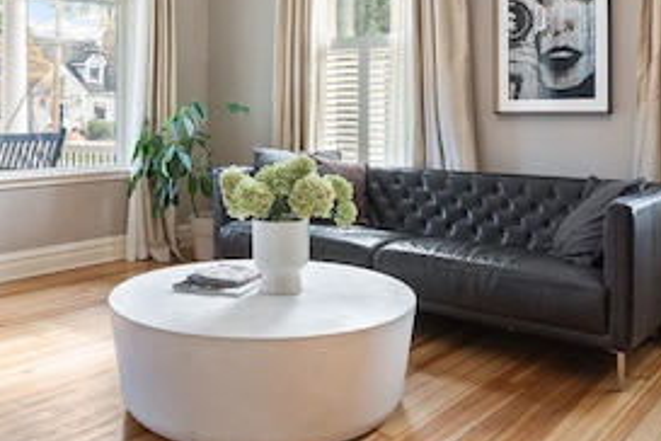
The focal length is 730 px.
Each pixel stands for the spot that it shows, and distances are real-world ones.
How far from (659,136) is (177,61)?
3.53 m

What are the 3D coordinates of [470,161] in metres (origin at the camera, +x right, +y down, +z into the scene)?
(0.81, -0.37, 4.38)

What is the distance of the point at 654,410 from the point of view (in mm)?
3070

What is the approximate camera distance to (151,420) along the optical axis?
2.62 meters

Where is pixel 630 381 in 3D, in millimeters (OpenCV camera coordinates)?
(1263, 659, 3371)

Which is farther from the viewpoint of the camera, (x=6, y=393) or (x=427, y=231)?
(x=427, y=231)

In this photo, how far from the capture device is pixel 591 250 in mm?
3448

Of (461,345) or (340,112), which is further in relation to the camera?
(340,112)

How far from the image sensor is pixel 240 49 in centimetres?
565

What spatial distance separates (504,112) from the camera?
170 inches

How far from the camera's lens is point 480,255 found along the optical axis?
365 centimetres

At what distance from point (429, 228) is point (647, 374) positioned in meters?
1.39

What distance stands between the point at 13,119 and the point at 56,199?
2.11 ft

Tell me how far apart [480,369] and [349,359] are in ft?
3.65

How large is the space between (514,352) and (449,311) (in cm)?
36

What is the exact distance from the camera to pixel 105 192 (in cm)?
533

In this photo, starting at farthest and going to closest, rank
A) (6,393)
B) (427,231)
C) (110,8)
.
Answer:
(110,8) → (427,231) → (6,393)

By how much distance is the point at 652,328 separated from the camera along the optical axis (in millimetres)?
3463

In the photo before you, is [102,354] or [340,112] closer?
[102,354]

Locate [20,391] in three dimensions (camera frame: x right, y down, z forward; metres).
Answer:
(-1.28, 0.69, 3.03)

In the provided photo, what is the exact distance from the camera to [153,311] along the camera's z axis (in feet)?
8.62

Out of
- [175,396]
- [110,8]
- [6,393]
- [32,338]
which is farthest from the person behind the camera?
[110,8]

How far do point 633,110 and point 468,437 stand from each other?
81.9 inches
